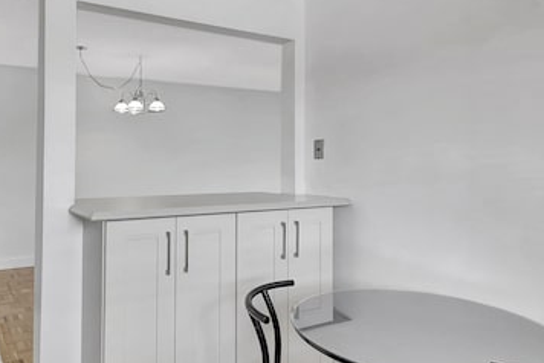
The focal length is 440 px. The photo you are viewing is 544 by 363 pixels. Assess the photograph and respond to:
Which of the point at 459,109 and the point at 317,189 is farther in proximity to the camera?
the point at 317,189

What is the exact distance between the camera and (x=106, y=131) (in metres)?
5.77

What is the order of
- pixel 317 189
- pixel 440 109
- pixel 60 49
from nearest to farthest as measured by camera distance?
pixel 60 49 → pixel 440 109 → pixel 317 189

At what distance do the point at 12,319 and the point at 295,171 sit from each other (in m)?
2.68

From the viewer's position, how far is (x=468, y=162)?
6.99ft

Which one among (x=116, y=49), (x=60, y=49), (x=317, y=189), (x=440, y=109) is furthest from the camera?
(x=116, y=49)

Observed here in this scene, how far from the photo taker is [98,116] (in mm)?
5701

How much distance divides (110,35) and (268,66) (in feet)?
7.23

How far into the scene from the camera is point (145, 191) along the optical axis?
622cm

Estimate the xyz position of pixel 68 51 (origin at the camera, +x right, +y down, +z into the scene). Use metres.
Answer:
(-0.94, -0.60, 1.87)

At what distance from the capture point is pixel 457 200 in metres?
2.17

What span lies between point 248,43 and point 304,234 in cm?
275

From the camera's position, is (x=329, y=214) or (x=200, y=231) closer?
(x=200, y=231)

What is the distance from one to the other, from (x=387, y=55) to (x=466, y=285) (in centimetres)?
120

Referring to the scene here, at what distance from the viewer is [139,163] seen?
6.11 metres

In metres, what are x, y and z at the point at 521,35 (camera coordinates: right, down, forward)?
(0.99, -0.60, 1.94)

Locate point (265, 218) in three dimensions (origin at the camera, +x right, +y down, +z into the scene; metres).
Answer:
(-0.05, 0.18, 2.22)

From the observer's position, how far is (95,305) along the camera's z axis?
1.78 metres

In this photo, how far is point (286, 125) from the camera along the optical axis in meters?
2.87

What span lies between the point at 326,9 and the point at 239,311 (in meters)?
1.84

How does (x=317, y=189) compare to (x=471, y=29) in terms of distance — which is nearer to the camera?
(x=471, y=29)

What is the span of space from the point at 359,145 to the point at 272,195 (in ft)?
2.02

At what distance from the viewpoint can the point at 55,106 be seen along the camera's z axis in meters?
1.85
